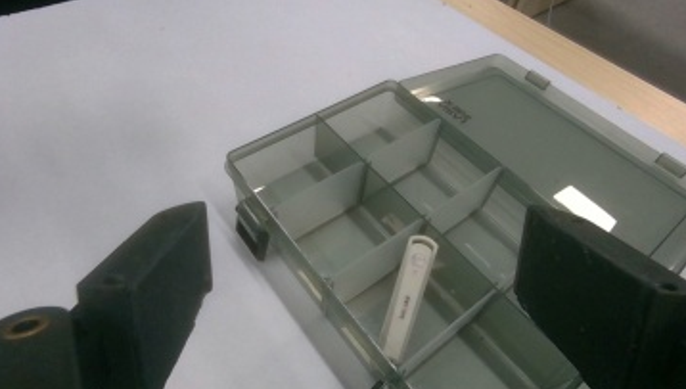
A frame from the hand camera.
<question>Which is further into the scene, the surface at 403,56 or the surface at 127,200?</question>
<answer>surface at 403,56</answer>
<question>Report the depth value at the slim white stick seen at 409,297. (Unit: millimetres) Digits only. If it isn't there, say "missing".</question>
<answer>201</answer>
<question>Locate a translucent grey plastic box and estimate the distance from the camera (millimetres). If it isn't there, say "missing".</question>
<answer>368,207, 260 mm</answer>
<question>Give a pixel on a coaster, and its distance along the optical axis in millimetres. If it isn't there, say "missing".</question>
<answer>missing</answer>
